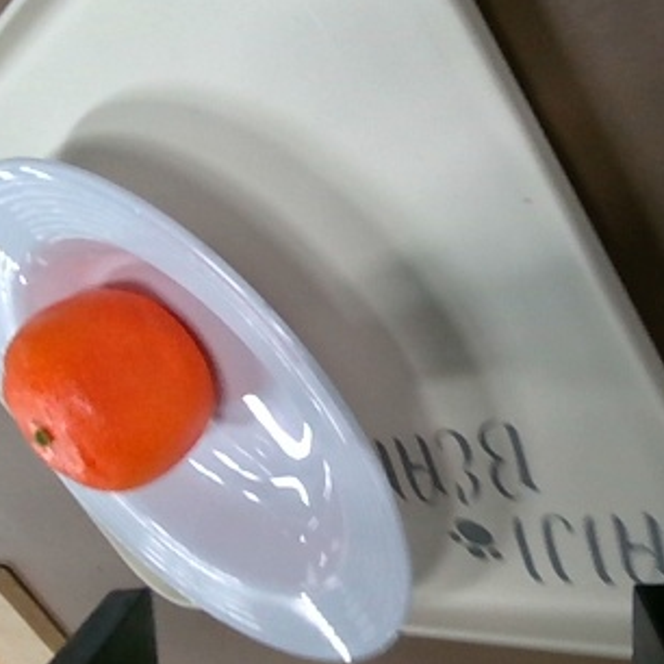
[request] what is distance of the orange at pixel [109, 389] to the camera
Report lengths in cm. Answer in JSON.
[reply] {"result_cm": 26.9}
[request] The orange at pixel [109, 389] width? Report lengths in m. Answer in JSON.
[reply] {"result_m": 0.063}
